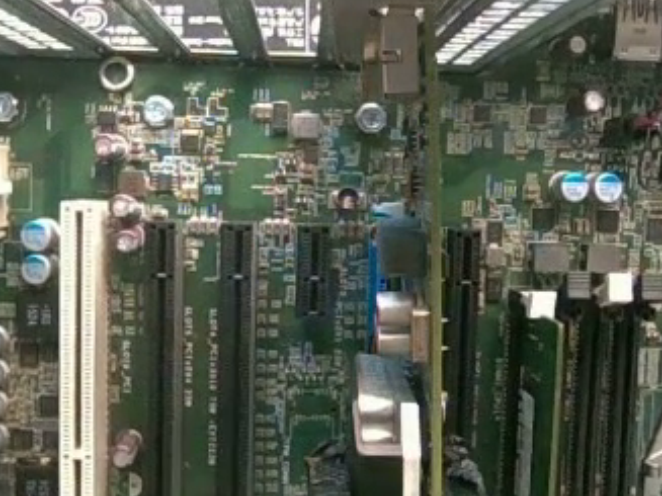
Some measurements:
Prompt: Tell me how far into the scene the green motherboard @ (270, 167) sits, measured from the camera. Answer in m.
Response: The depth is 0.221m.

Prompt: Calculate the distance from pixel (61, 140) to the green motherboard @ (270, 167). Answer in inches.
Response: About 2.3in.

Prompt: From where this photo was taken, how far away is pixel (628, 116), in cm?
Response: I'd say 22.1cm.

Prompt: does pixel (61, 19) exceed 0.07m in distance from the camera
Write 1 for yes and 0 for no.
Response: 1

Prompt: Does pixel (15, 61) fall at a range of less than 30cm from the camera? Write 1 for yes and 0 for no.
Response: 1

